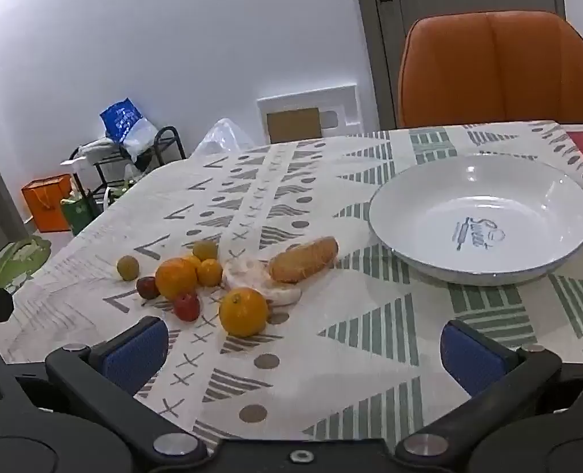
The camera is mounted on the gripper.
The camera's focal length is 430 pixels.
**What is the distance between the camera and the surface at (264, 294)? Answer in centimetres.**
35.4 cm.

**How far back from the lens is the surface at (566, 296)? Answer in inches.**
11.1 in.

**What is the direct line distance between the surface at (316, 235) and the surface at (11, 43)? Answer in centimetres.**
263.9 cm.

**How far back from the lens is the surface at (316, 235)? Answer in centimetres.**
43.8 cm.

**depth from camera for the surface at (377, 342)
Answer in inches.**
11.8 in.

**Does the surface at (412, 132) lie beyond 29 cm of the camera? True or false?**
True.

